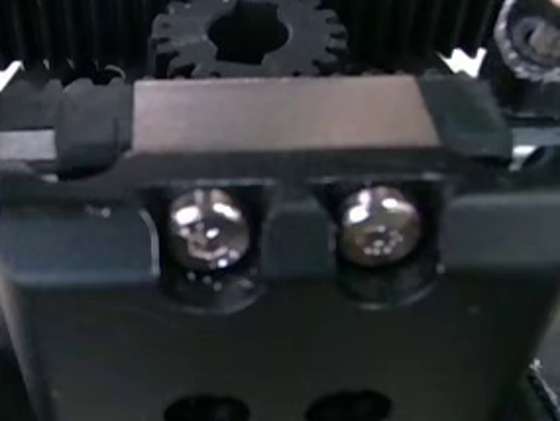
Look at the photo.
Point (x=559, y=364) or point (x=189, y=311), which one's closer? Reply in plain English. Point (x=189, y=311) is the nearer one.
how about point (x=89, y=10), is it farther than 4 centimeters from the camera yes
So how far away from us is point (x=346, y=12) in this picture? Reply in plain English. Point (x=346, y=12) sits about 7.3 centimeters away.
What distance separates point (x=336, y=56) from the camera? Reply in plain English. About 6.2 centimeters from the camera.
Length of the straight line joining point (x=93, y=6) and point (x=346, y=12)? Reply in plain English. Around 2.3 centimeters, point to point.
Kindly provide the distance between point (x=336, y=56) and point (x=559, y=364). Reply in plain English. roughly 3.5 centimeters
